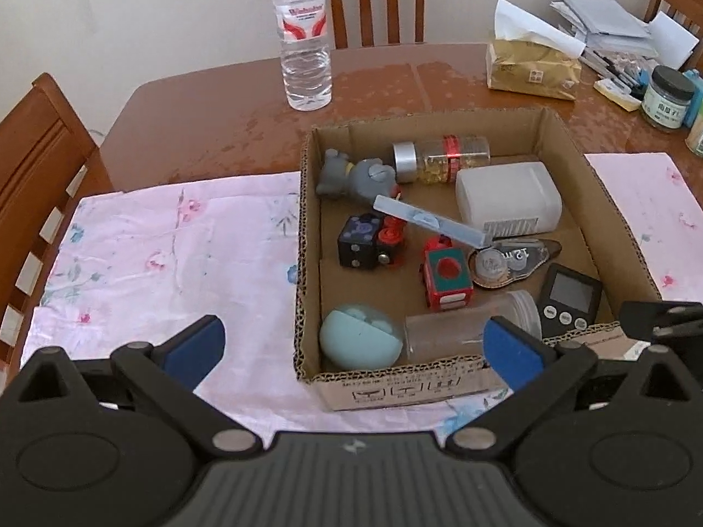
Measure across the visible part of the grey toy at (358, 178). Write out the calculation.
Actual size ≈ 7.1 cm
Opposite edges: (320, 171), (397, 187)
Apparent size = √((397 − 320)² + (187 − 171)²) = 79 px
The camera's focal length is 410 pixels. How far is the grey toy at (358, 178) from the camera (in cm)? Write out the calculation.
Distance from the camera = focal length × actual size / apparent size = 410 × 7.1 / 79 = 36.8 cm
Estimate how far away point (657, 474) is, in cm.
4.0
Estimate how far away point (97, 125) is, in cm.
140.2
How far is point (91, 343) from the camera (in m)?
0.32
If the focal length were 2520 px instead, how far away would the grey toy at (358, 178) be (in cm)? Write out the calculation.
Distance from the camera = focal length × actual size / apparent size = 2520 × 7.1 / 79 = 226.5 cm
